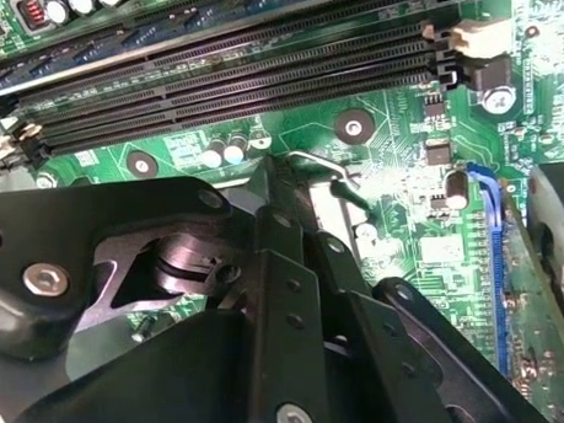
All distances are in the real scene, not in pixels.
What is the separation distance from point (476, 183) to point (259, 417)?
4.48 inches

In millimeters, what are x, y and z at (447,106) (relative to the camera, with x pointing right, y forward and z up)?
(46, 139, 29)

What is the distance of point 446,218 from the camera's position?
6.40 inches

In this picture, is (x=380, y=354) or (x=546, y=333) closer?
(x=380, y=354)

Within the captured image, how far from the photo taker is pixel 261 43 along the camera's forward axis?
13.7 centimetres

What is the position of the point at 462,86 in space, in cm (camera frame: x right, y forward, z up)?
(4.9, 13.5, 3.4)

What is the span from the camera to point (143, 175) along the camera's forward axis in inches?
6.89

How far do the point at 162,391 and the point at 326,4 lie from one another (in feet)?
0.322

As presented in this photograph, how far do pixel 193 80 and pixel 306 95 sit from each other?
0.034 m

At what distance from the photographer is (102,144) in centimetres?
16.5

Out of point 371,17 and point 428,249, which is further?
point 428,249

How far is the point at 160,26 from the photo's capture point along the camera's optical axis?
120mm

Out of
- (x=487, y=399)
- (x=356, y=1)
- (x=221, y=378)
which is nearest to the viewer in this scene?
(x=221, y=378)

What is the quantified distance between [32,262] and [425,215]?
12.5 centimetres

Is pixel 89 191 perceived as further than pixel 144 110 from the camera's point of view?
No

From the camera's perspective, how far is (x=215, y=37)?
0.133 metres

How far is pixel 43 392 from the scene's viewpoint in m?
0.068

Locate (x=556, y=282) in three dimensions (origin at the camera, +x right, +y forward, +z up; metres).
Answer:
(0.057, 0.106, -0.015)

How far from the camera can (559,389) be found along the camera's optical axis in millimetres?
102

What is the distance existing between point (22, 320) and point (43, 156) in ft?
0.378

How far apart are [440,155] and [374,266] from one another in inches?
2.01

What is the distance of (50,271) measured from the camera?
73 mm

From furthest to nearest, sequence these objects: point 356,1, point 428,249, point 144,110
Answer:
point 428,249
point 144,110
point 356,1
